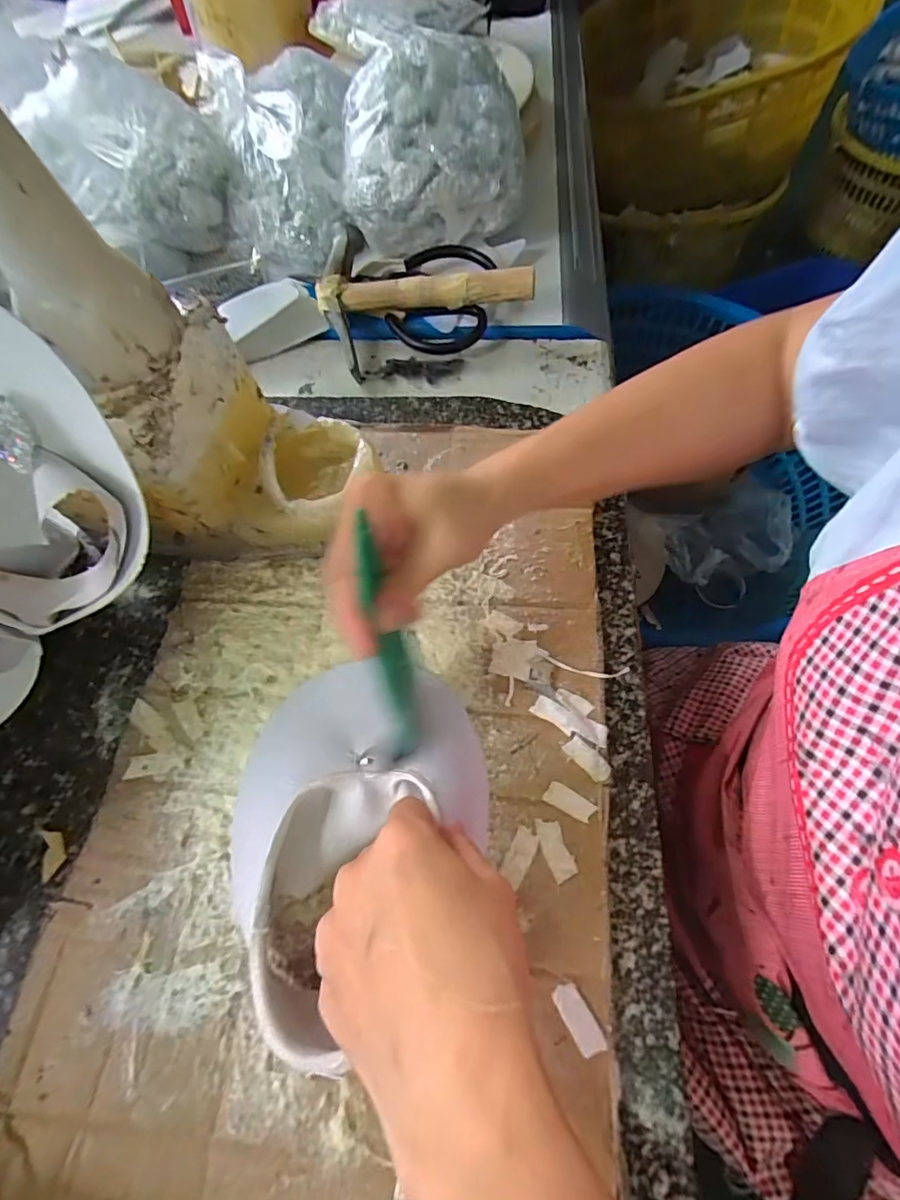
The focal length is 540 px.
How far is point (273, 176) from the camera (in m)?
0.449
